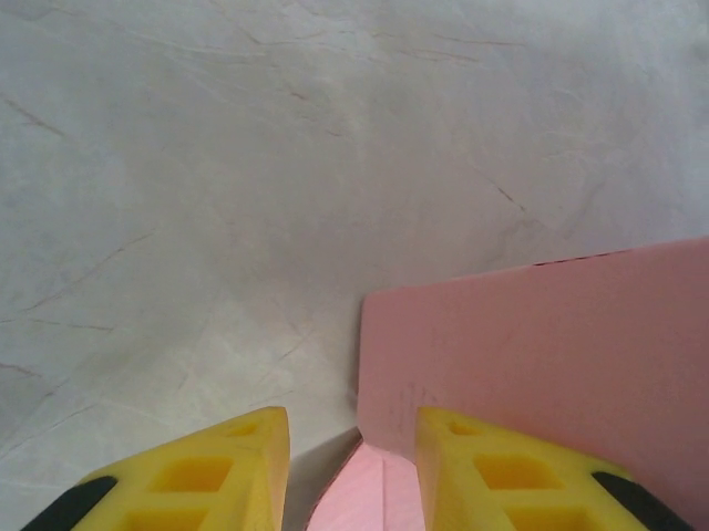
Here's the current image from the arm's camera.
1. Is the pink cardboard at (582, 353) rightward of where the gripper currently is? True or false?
True.
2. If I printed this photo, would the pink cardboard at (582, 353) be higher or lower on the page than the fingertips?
Higher.
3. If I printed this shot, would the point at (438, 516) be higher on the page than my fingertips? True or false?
False.
